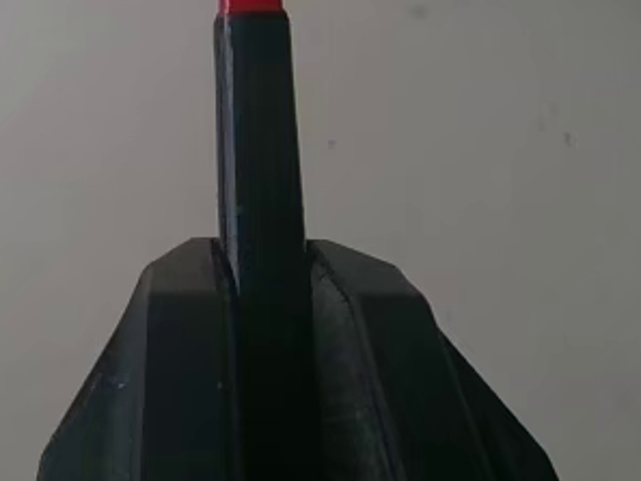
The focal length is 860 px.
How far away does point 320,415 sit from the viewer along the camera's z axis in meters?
0.080

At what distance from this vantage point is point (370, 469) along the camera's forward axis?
2.60 inches

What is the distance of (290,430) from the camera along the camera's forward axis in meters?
0.078

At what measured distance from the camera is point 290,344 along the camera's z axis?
0.083 meters

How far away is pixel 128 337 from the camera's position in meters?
0.071

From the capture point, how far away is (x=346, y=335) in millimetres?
75

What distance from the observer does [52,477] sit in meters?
0.064

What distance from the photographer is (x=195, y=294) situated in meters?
0.074
